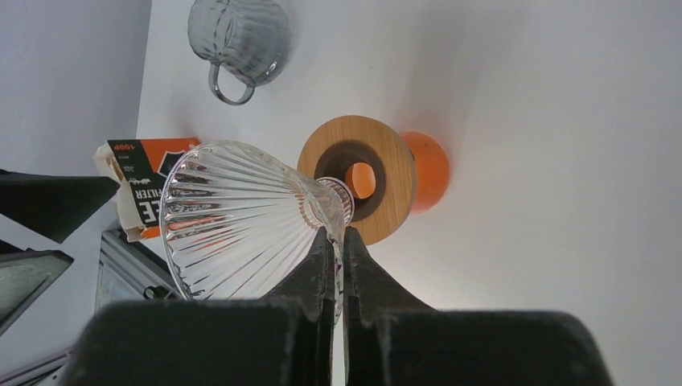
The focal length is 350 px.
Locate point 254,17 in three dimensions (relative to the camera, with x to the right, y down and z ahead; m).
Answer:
(-0.105, -0.206, 0.403)

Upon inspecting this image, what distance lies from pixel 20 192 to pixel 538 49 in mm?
445

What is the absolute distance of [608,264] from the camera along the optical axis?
0.30 meters

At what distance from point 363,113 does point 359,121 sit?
159 mm

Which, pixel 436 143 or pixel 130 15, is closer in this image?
pixel 436 143

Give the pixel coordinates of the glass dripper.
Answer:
(233, 213)

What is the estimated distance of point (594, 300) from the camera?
30.9 centimetres

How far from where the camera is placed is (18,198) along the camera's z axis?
0.855ft

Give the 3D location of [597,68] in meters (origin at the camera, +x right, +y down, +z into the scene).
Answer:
(0.217, -0.106, 0.293)

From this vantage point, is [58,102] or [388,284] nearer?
[388,284]

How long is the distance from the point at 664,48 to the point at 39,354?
110.8 centimetres

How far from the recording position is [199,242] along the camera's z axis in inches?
6.61

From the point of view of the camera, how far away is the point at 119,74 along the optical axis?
2.145ft

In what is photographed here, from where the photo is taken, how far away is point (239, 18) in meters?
0.39

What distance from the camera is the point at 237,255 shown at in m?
0.17

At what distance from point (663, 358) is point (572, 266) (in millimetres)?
96

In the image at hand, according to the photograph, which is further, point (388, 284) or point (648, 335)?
point (648, 335)

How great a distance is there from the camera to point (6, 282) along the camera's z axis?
19.2 cm
